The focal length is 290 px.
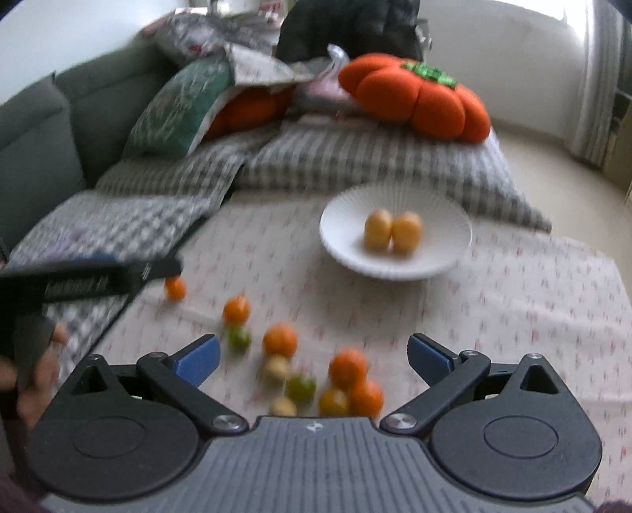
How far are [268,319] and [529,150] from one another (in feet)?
7.196

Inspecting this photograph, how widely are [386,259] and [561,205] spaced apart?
1.419 m

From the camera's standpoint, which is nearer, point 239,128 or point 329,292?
point 329,292

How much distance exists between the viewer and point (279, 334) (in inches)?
11.93

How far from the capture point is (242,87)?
0.614m

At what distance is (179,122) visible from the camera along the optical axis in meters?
0.543

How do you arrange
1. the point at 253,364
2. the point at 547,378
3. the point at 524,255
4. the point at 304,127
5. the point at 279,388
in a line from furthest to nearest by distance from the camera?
the point at 304,127
the point at 524,255
the point at 253,364
the point at 279,388
the point at 547,378

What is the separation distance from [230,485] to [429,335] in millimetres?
311

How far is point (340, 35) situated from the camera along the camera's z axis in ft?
3.089

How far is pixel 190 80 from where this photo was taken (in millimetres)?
556

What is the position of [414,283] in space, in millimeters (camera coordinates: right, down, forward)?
(131, 20, 364)

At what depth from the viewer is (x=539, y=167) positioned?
4.506ft

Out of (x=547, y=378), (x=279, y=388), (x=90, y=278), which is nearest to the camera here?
(x=547, y=378)

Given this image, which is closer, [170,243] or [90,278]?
[90,278]

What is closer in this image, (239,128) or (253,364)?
(253,364)

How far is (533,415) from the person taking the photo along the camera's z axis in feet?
0.159

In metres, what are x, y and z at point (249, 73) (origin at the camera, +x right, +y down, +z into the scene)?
(-0.156, -0.471, 0.586)

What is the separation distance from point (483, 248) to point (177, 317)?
461mm

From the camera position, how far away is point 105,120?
662 mm

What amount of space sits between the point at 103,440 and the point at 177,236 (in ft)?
1.508

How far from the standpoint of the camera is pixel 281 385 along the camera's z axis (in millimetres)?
288

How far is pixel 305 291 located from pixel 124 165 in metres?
0.716

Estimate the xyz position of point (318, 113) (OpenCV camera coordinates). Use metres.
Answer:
(0.011, -0.390, 0.669)
